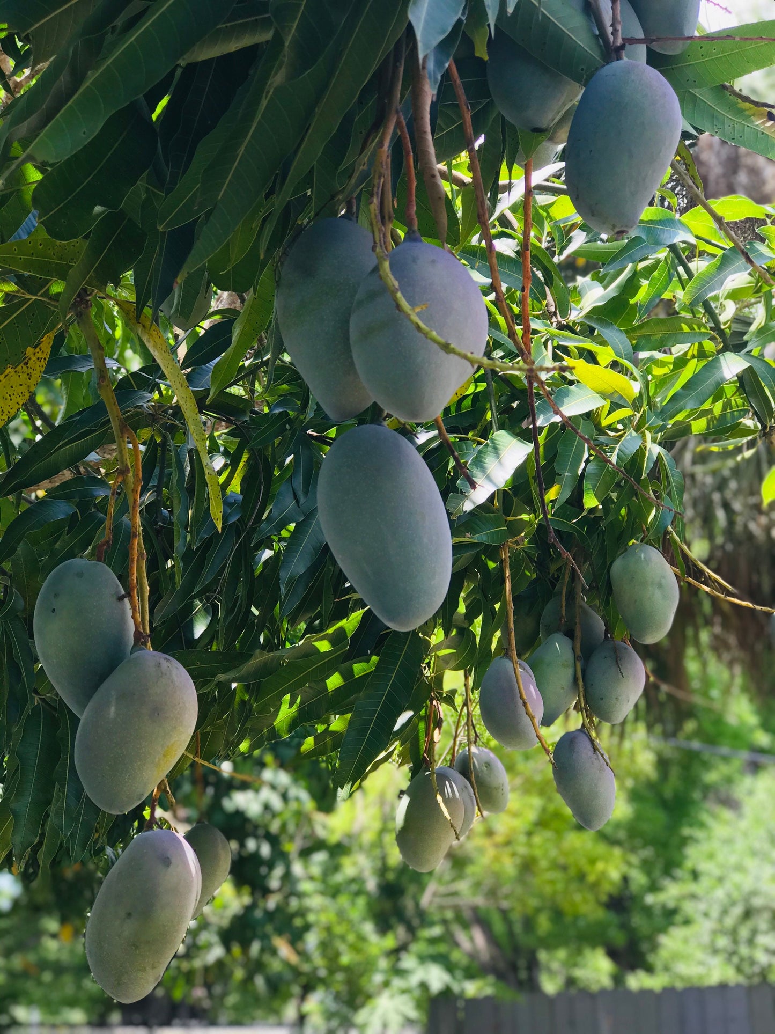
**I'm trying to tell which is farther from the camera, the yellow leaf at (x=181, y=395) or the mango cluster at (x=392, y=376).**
The yellow leaf

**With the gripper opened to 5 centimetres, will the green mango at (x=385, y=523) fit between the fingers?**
Nope

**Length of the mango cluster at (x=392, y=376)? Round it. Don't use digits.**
Twenty-four centimetres

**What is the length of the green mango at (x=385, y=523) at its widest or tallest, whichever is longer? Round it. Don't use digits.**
Twelve centimetres

